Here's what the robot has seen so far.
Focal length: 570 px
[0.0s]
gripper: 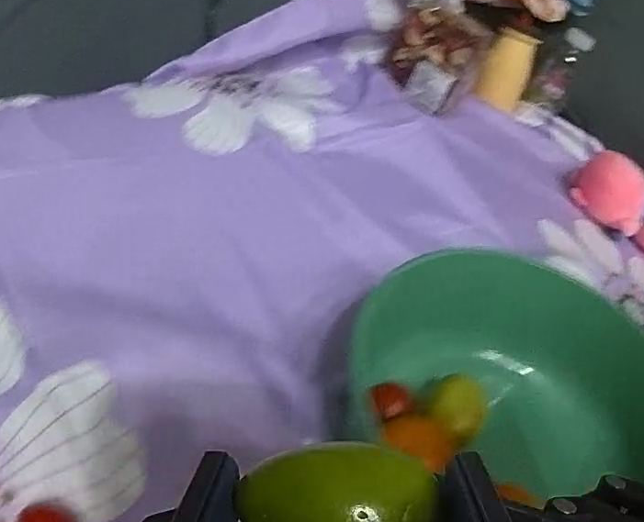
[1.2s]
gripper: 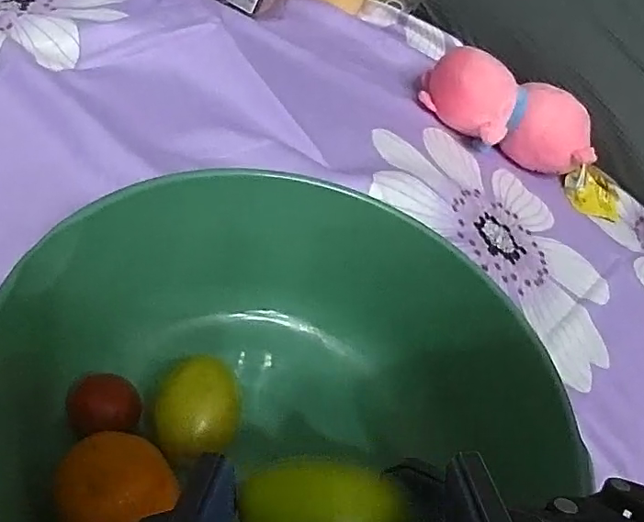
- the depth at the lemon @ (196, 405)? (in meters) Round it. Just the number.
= 0.20
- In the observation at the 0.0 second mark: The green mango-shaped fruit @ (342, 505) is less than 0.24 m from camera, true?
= Yes.
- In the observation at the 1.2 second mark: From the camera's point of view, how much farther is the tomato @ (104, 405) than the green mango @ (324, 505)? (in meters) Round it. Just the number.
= 0.09
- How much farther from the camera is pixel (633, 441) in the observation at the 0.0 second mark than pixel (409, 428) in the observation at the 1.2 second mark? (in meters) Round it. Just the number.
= 0.05
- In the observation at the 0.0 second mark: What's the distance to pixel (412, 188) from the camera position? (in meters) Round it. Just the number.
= 0.49
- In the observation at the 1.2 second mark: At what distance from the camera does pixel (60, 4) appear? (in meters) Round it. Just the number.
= 0.42
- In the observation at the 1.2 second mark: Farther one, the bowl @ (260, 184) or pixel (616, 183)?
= pixel (616, 183)
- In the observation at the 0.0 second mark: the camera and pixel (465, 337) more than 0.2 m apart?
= Yes.
